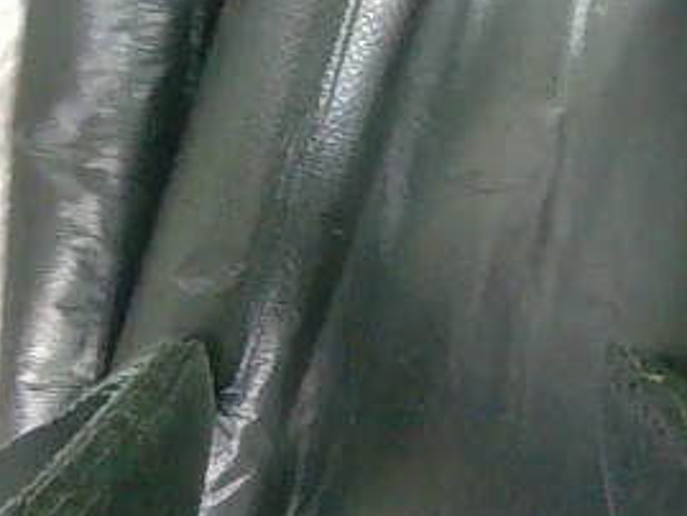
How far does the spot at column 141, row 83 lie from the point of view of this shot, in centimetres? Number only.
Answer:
16.1
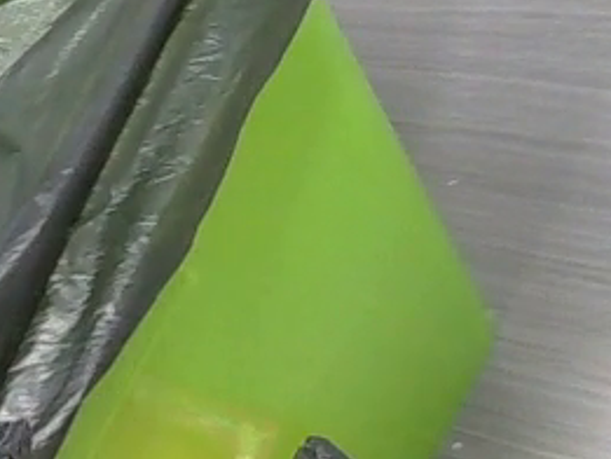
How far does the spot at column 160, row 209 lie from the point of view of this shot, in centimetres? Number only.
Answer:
16.4
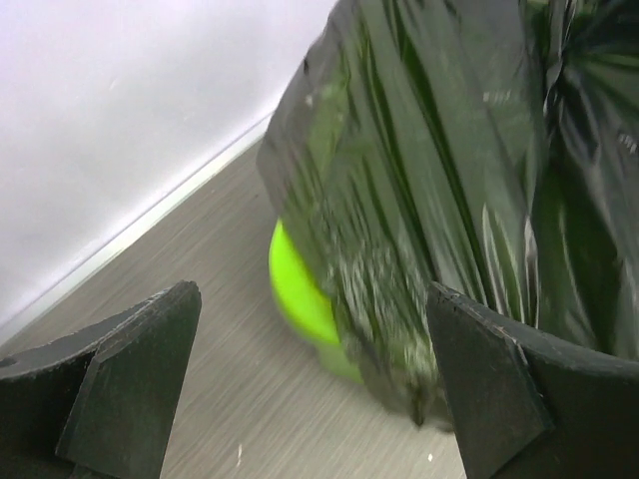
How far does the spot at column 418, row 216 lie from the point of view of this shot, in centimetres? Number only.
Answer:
19.7
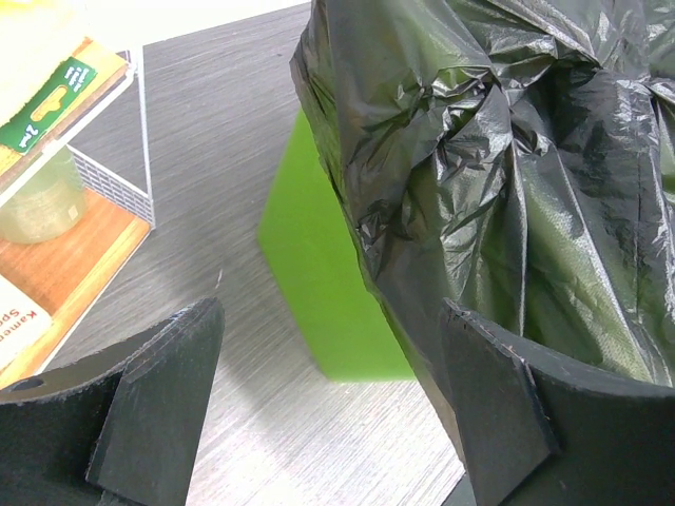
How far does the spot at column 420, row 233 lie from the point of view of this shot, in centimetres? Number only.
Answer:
17.0
